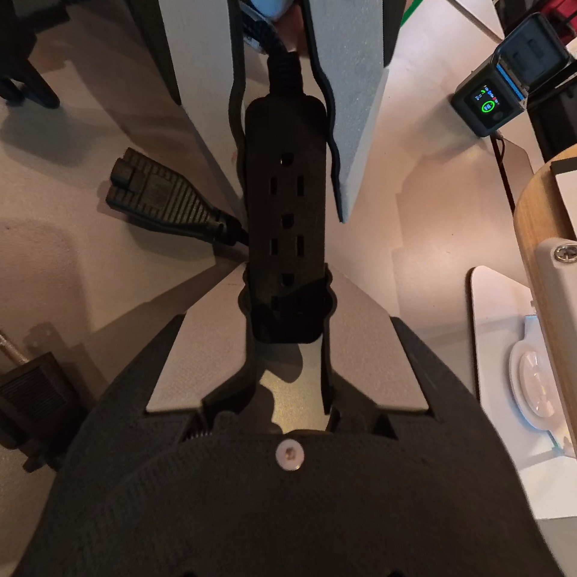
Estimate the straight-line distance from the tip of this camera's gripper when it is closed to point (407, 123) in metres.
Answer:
0.253

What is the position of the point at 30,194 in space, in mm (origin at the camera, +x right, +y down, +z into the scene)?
(-124, -45, 117)

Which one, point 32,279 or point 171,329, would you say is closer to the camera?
point 171,329

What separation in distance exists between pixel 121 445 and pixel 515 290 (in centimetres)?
37.9

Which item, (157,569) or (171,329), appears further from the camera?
(171,329)

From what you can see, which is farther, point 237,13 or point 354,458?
point 237,13

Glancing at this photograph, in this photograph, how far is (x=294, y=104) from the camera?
10.9 centimetres

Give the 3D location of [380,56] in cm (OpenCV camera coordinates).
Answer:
(3.4, -8.6, 9.0)

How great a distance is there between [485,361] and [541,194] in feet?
0.485

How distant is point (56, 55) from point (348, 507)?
0.786ft

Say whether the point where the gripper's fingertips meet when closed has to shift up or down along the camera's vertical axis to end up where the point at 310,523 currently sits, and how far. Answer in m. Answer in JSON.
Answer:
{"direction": "down", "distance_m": 0.054}

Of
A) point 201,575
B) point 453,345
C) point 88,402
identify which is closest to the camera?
point 201,575

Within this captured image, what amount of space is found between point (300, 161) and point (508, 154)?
453 mm

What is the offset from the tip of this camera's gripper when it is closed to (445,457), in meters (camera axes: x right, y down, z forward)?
(0.035, 0.051, -0.100)

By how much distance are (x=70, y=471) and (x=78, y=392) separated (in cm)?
7.5

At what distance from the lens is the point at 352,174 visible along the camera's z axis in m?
0.115

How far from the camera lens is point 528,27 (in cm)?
28.8

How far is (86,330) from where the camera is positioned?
4.48 inches

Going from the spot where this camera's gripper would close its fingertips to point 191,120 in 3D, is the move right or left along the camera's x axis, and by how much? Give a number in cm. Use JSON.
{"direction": "left", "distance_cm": 4.1}

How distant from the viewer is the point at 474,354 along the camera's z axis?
0.230m

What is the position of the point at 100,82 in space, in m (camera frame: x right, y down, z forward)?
(-0.111, -0.122, 0.143)

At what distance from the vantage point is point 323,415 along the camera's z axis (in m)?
0.153

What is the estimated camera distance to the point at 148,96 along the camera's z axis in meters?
0.153

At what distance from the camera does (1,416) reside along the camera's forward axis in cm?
8.2

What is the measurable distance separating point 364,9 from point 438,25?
1.570 ft

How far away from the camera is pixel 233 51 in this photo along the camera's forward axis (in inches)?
3.62

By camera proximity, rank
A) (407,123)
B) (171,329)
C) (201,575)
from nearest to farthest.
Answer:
(201,575), (171,329), (407,123)
